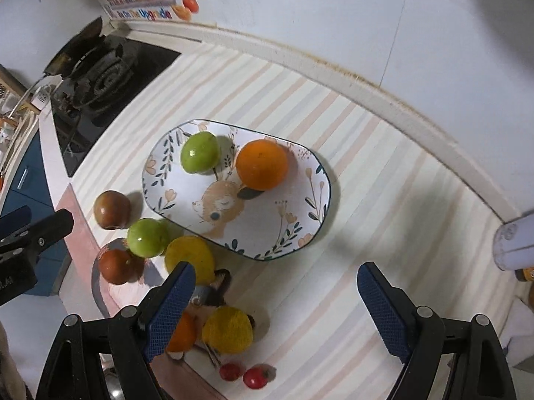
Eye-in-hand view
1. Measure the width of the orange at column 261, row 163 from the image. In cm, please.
roughly 6.2 cm
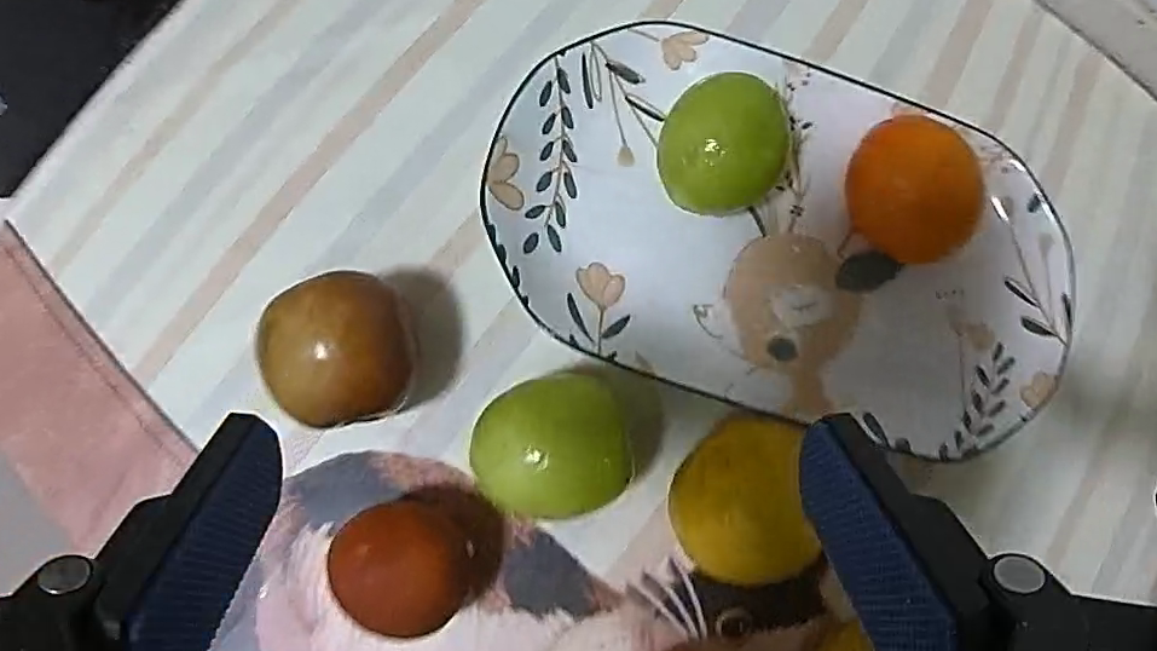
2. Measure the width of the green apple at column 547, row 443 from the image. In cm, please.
roughly 5.8 cm
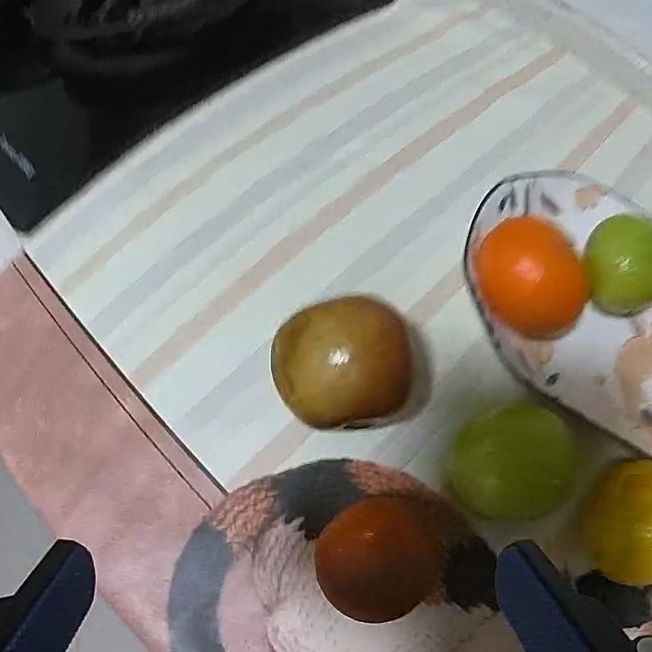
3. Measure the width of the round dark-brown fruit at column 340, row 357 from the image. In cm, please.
roughly 6.1 cm
